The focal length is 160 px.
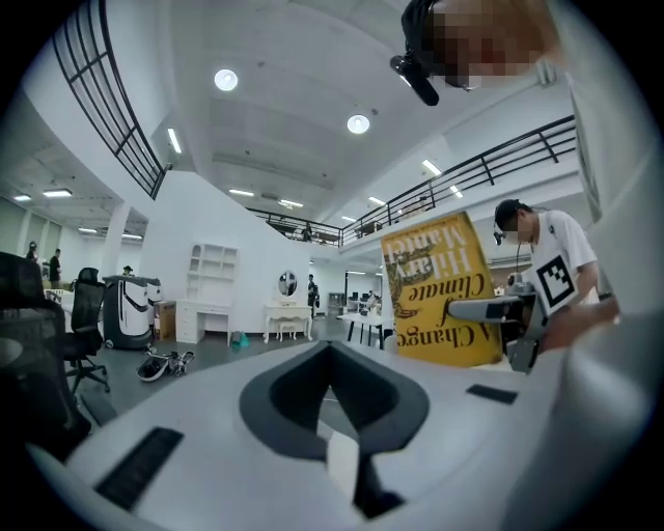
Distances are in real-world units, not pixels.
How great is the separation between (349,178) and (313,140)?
205.5 cm

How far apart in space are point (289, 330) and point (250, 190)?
7.403 m

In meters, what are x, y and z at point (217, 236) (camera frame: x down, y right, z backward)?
(-0.650, -2.439, -2.913)

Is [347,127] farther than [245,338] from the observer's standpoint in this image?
Yes

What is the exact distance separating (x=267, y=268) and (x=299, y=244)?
2252mm

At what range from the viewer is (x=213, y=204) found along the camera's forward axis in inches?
115.46

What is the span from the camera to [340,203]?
6818 mm

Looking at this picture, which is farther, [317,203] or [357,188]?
[317,203]

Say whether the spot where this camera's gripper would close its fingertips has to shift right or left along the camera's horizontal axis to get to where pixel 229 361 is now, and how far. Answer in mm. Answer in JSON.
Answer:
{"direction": "left", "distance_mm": 1520}

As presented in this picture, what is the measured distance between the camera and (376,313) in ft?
7.977

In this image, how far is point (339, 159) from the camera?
17.733 ft

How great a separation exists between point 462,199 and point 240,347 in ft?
15.851

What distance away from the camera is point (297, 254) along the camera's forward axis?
3.879 meters

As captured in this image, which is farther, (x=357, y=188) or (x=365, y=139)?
(x=357, y=188)

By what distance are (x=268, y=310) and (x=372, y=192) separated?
6.569 metres

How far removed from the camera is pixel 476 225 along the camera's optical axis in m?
2.243

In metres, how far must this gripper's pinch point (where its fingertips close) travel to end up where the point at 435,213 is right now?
3.533

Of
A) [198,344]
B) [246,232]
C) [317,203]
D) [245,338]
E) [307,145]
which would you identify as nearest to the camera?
[198,344]

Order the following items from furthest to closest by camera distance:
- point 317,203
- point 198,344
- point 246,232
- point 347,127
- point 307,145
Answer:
point 317,203
point 307,145
point 347,127
point 246,232
point 198,344

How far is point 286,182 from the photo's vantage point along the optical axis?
672.0 centimetres

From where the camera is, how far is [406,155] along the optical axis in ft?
11.951

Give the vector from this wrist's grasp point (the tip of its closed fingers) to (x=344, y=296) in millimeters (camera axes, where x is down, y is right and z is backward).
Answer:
(1345, 640, -7406)

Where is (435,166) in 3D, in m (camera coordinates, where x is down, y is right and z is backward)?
(-3.742, 3.835, -4.628)

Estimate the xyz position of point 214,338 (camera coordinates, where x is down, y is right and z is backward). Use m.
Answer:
(1.436, -2.352, -2.577)

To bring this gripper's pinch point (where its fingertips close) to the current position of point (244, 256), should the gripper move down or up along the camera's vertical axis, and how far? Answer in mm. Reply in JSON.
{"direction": "up", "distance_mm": 284}

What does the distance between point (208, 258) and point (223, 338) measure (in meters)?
1.662

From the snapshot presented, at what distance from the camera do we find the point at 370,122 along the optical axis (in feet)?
12.091
